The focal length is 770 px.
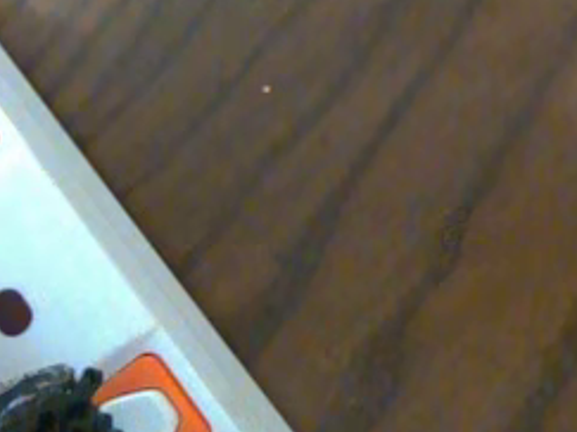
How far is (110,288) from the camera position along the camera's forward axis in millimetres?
117

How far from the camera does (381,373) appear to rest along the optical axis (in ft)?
0.402

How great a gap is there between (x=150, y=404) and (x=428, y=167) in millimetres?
53

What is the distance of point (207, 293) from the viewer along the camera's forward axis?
132 millimetres

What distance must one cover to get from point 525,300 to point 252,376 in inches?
1.77

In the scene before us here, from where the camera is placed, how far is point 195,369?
0.115 meters

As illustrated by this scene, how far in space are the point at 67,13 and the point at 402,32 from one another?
0.200 feet

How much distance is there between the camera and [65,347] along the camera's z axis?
0.376 ft

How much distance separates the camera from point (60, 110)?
14.3 cm

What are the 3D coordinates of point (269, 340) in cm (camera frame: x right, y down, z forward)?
(-0.2, 2.0, 12.8)

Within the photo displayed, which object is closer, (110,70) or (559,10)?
(559,10)

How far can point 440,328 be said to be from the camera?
0.120 metres

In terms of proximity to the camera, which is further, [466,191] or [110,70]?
[110,70]

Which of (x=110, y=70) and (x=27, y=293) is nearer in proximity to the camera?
(x=27, y=293)

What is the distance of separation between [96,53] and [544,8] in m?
0.078

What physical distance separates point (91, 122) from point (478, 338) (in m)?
0.076

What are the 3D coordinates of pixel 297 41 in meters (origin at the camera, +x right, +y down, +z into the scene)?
(0.002, -0.030, 0.131)

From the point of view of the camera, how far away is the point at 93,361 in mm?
114

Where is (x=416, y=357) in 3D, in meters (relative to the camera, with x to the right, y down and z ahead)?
(0.020, 0.022, 0.121)

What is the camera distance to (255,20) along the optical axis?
0.437ft

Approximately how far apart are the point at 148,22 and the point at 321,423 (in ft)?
0.243
